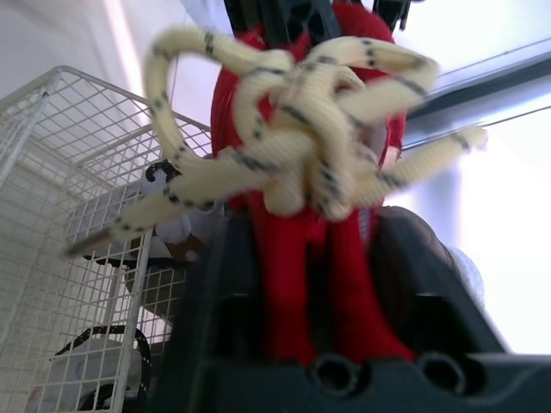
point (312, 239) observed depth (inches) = 2.7
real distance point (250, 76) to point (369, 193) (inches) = 1.3
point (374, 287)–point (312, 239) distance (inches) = 0.6
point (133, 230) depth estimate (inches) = 3.0
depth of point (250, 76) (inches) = 2.6
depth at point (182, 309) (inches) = 2.4
